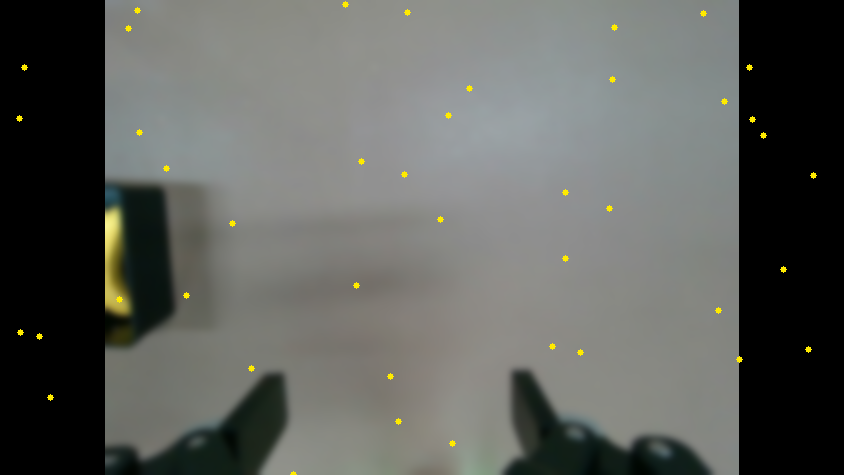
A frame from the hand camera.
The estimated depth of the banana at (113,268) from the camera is 57 centimeters.
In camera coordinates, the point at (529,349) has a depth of 65 centimeters.
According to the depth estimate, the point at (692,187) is 59 centimeters from the camera.
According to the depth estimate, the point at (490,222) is 61 centimeters from the camera.
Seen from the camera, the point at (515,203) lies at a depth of 60 centimeters.
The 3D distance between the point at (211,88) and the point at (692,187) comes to 76 centimeters.
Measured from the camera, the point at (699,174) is 58 centimeters away.
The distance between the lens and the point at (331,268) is 64 centimeters.
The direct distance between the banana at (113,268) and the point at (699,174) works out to 90 centimeters.
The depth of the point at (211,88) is 59 centimeters.
